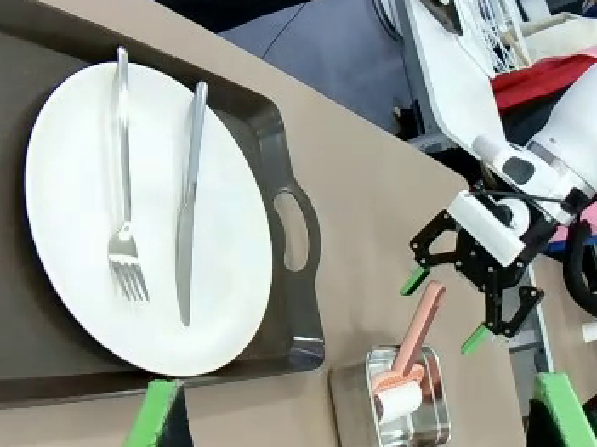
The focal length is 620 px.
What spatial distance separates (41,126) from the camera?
1.323 ft

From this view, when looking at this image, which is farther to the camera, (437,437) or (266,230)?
(437,437)

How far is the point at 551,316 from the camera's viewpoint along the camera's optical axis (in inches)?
79.42

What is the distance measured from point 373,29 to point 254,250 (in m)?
3.071

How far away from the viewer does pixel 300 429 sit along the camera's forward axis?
570 millimetres

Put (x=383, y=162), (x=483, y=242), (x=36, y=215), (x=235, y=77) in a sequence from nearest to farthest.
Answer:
(x=36, y=215)
(x=483, y=242)
(x=235, y=77)
(x=383, y=162)

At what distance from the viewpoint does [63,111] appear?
1.396 feet

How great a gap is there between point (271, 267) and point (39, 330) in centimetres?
24.2

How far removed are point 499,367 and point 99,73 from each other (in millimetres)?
905

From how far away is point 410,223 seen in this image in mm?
928

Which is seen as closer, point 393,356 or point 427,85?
point 393,356

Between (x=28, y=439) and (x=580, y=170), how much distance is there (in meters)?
0.521

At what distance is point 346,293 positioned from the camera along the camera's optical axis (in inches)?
28.20

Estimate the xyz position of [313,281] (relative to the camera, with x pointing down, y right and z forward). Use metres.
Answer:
(0.058, 0.015, 0.616)

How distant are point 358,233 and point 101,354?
0.431 m

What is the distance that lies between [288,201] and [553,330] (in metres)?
1.637

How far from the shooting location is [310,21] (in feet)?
9.115

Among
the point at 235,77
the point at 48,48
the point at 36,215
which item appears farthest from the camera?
the point at 235,77

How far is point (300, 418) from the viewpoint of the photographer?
57.8 cm

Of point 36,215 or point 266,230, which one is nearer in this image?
point 36,215

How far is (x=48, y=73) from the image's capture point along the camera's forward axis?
442 mm

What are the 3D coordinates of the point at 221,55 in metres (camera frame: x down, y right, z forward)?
(-0.181, -0.084, 0.648)

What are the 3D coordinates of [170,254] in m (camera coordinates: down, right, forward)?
(0.024, -0.103, 0.490)
